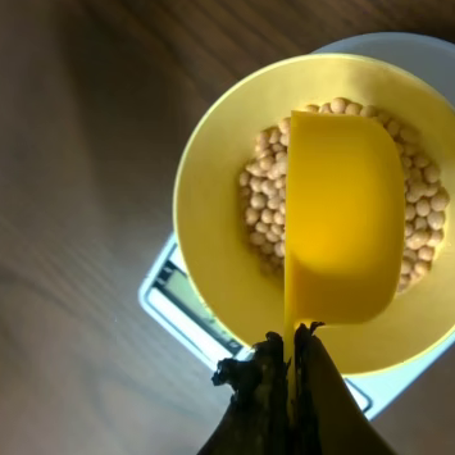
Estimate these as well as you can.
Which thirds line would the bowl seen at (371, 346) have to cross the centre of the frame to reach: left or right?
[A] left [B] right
A
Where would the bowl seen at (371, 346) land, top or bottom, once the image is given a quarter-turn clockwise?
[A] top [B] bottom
B
